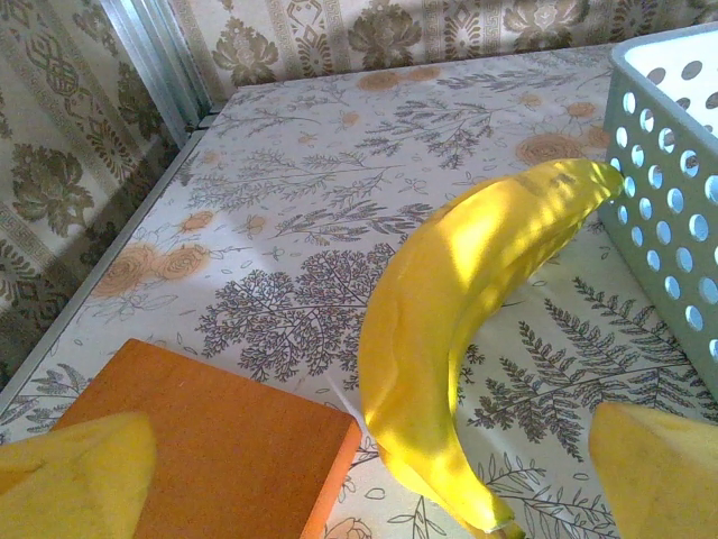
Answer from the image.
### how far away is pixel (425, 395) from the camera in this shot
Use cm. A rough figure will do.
12 cm

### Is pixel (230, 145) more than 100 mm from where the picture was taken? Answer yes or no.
yes

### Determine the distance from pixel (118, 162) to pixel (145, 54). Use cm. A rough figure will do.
11 cm

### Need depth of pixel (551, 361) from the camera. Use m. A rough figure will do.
0.18 m

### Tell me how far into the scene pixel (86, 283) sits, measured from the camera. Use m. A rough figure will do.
0.30 m

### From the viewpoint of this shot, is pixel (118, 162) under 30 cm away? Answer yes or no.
no

